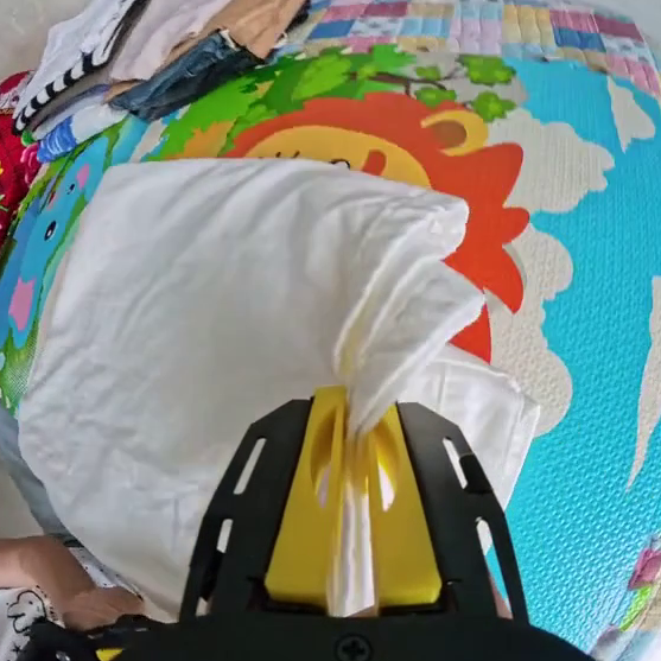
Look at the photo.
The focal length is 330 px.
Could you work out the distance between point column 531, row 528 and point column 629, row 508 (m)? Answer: around 0.12 m
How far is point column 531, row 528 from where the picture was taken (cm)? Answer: around 26 cm
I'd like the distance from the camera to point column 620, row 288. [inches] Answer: around 12 in
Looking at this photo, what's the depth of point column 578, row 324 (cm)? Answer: around 30 cm
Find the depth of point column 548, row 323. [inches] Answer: around 12 in
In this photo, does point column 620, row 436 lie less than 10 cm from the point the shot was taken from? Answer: no
